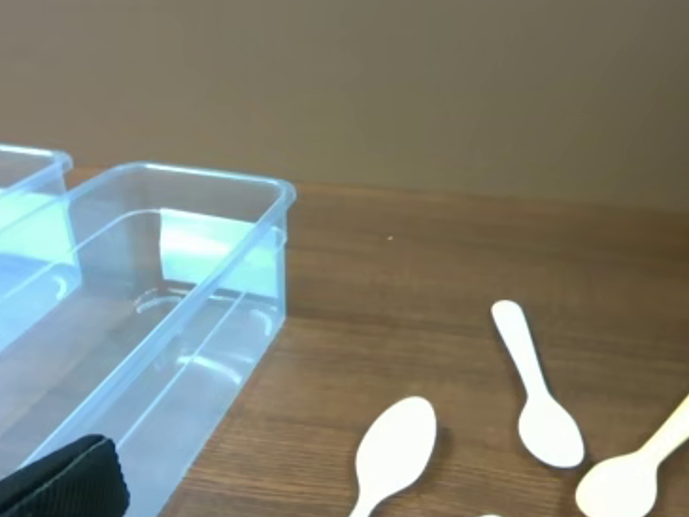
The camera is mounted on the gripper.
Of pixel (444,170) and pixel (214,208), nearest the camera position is pixel (214,208).
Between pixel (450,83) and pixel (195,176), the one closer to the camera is pixel (195,176).
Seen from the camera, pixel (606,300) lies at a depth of 454 millimeters.
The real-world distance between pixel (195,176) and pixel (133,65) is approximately 263 millimeters.
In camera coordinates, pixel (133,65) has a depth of 619 millimeters.
